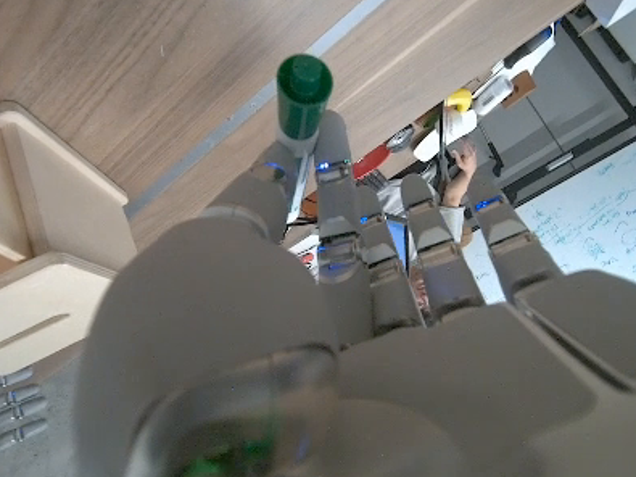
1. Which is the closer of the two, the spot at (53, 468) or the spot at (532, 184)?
the spot at (53, 468)
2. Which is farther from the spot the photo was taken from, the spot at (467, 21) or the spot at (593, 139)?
the spot at (593, 139)
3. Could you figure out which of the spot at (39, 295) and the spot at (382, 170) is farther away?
the spot at (382, 170)
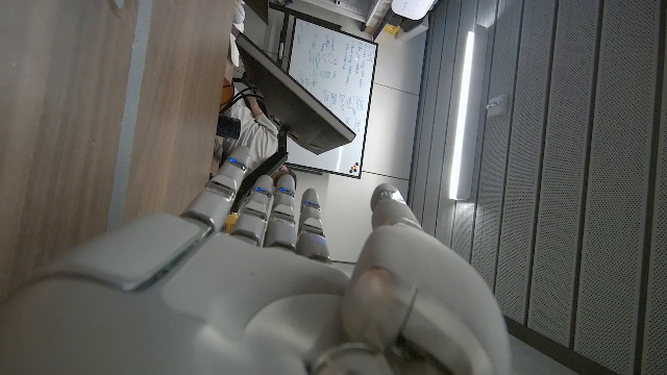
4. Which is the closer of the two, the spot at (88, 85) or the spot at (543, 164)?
the spot at (88, 85)
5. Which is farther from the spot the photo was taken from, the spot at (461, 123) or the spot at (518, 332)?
the spot at (461, 123)
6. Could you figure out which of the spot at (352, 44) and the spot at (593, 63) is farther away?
the spot at (352, 44)
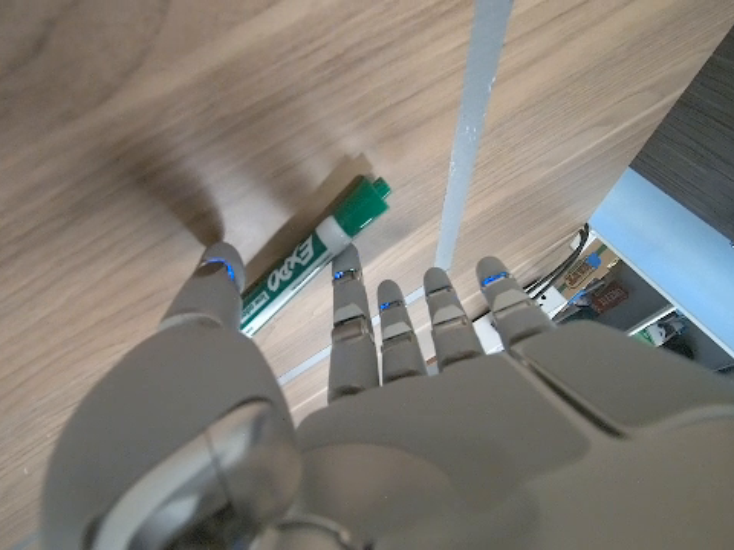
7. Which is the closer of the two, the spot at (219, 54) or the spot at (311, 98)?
the spot at (219, 54)
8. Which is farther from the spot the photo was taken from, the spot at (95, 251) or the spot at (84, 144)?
the spot at (95, 251)
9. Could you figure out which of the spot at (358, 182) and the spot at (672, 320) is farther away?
the spot at (672, 320)
